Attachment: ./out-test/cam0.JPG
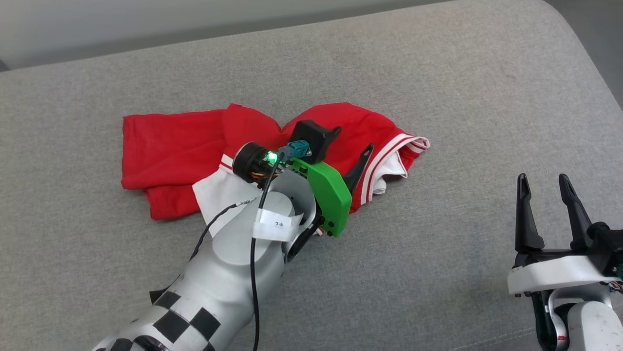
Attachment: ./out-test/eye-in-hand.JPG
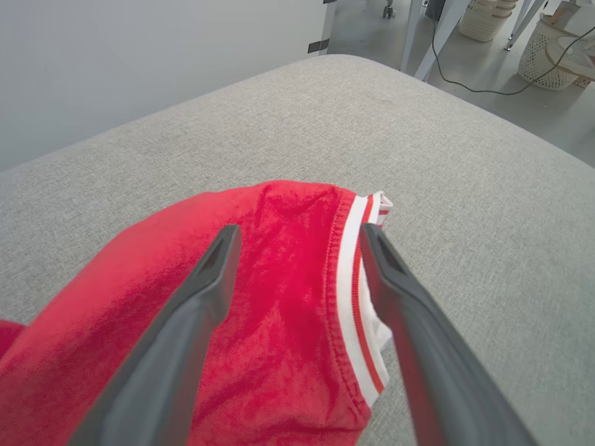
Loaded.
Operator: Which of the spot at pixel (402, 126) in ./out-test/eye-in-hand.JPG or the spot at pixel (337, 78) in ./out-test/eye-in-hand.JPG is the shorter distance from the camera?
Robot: the spot at pixel (402, 126) in ./out-test/eye-in-hand.JPG
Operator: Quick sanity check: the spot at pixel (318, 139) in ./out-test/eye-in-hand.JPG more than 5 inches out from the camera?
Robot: yes
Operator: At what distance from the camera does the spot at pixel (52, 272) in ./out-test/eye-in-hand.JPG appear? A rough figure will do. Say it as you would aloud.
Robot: six inches
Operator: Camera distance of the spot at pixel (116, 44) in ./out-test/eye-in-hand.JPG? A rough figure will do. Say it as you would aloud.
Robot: fifteen inches
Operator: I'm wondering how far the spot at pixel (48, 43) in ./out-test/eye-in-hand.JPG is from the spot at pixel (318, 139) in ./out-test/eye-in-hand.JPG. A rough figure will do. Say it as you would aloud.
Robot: fourteen inches
